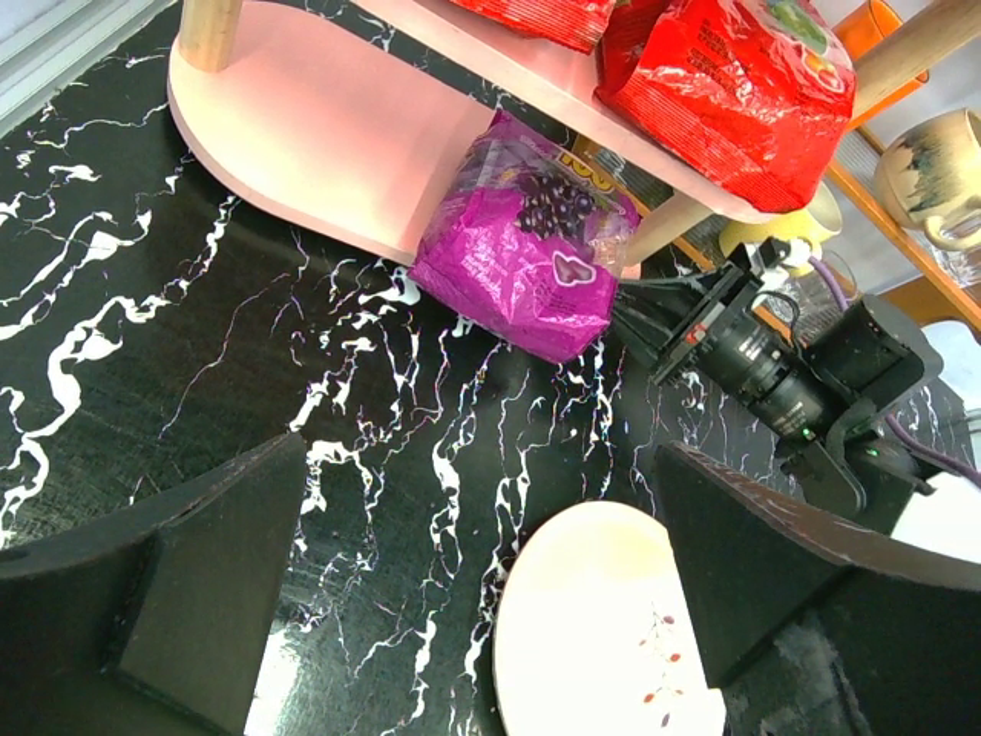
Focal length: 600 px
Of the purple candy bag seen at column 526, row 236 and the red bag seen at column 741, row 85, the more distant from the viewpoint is the purple candy bag.
